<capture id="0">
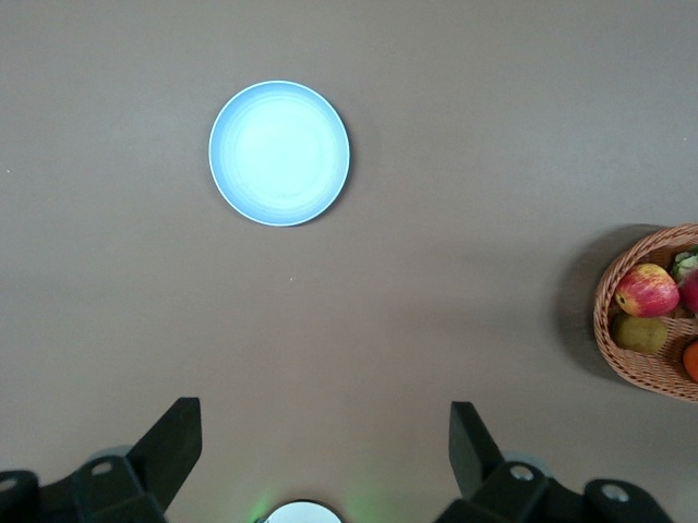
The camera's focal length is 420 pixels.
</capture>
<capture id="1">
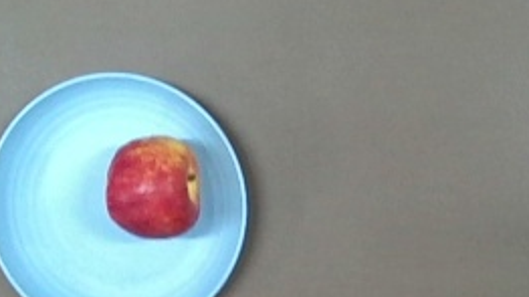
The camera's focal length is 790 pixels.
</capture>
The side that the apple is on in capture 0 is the right.
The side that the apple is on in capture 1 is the left.
